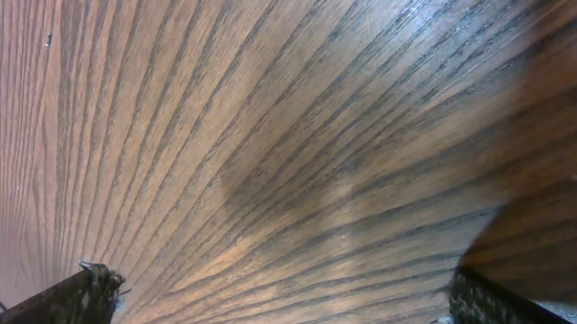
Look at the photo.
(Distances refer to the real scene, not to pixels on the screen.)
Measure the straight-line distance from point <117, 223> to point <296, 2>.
16.6 cm
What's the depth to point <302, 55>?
9.2 cm
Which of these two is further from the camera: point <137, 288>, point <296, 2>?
Point <137, 288>
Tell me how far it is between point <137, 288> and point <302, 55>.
19.9 cm
